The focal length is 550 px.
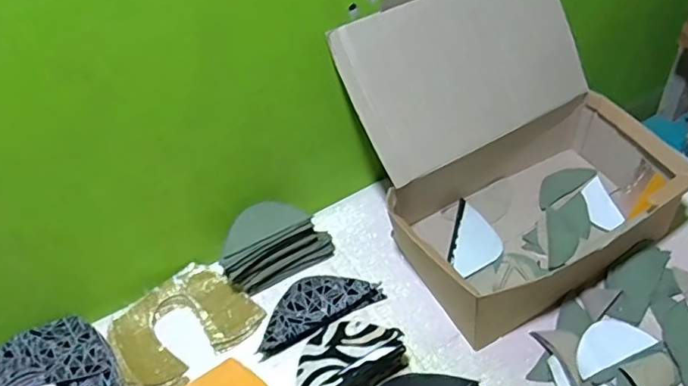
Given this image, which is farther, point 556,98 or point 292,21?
point 556,98

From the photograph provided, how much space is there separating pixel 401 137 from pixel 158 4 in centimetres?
28.0

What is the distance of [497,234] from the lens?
2.317ft

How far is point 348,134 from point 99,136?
28.3cm

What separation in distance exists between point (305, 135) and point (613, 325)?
432 millimetres

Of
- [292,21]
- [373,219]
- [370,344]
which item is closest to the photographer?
[370,344]

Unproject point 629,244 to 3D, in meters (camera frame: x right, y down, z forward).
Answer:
(0.309, 0.055, 0.561)

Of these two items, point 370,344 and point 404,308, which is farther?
point 404,308

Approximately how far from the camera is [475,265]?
667 mm

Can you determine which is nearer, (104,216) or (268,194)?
(104,216)

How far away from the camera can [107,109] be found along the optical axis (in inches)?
22.90

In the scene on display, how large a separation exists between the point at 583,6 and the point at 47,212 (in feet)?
3.100

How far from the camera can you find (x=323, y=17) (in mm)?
629

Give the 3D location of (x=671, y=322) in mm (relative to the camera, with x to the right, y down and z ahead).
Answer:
(377, 148, 582)

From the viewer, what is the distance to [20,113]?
544 mm

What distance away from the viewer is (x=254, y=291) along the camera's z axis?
27.68 inches

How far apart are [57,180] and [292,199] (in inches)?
10.38

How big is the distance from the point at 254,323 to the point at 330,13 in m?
0.368

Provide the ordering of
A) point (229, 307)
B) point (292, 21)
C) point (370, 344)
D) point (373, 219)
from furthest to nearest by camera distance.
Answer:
point (373, 219) > point (229, 307) > point (292, 21) > point (370, 344)

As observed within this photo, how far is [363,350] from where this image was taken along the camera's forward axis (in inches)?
21.59

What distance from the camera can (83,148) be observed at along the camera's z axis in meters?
0.595

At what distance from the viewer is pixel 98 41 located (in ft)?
1.781

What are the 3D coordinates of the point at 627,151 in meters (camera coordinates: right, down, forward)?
(0.373, -0.055, 0.691)
